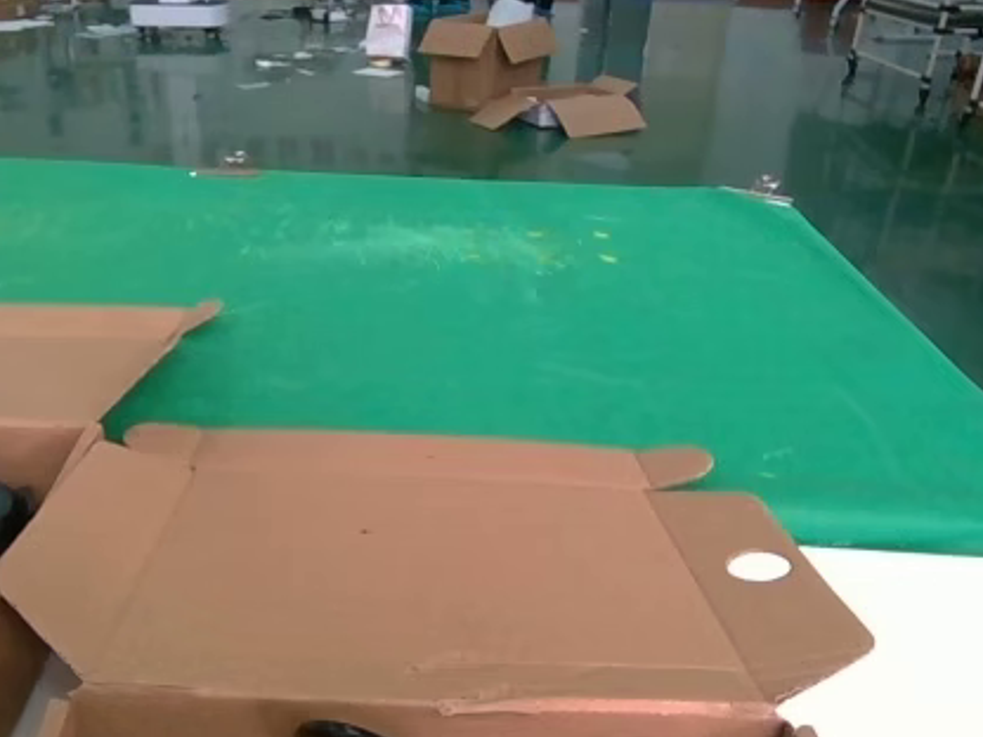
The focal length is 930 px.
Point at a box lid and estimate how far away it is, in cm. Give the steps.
Position in the image: (445, 572)
Edges: (8, 553), (828, 589)
Apparent size = √((828 - 8)² + (589 - 553)²) = 821 px
Actual size ≈ 31.2 cm
Depth = focal length · actual size / apparent size = 930 · 31.2 / 821 = 35.3 cm
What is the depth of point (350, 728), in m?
0.300
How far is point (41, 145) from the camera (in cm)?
362.1
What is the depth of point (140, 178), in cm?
94.7
